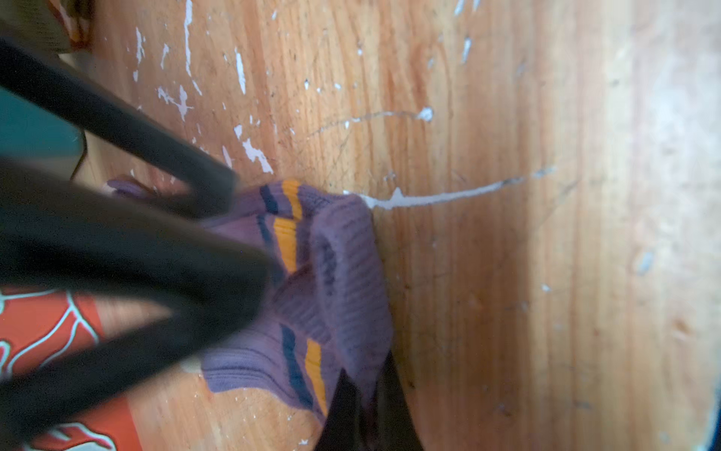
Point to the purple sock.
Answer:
(342, 273)

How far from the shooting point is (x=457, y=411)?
0.276ft

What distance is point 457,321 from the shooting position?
77 millimetres

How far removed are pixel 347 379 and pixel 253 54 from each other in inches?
4.56

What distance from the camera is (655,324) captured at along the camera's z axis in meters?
0.053

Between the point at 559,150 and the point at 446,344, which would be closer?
the point at 559,150

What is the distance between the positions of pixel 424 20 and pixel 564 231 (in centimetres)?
5.9

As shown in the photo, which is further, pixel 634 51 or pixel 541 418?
pixel 541 418

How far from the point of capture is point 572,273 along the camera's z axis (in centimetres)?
5.9

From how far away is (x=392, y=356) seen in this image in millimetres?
94

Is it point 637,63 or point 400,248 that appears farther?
point 400,248

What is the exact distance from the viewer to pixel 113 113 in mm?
64

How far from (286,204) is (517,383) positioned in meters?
0.094

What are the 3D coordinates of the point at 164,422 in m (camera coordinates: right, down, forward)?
(-0.271, 0.257, 0.339)

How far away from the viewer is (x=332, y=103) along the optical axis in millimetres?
85

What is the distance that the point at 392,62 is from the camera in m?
0.071

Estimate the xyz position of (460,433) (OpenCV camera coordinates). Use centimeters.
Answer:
(3.2, 6.8, 8.5)

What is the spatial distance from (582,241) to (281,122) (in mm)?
101
